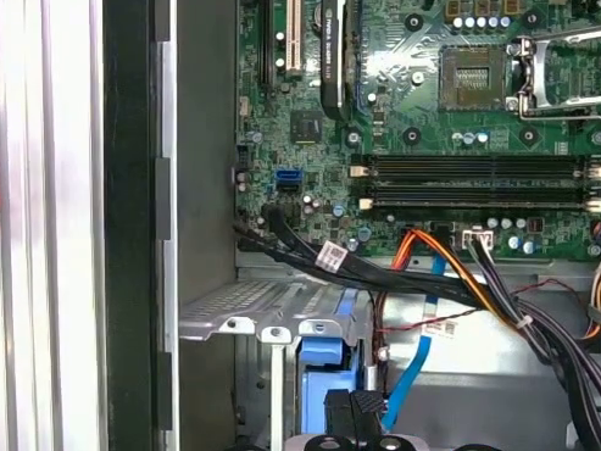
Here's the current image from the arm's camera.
How far does the camera sit from the green board at <422, 85>?

Approx. 31.9 cm

Work out how far the spot at pixel <73, 212> is from the camera's viewpoint.

Approx. 38.7 cm

please estimate depth for the spot at pixel <168, 257>

Approx. 19.2 cm

Length of the straight line joining the green board at <422, 85> and the spot at pixel <526, 40>?

Approx. 7.0 cm

how far the spot at pixel <218, 10> from the spot at pixel <532, 122>

Approx. 21.0 cm

Tell me the distance between the camera and the spot at pixel <532, 122>.

Approx. 30.8 cm

Distance of the spot at pixel <218, 10> from the lens?

Approx. 29.2 cm

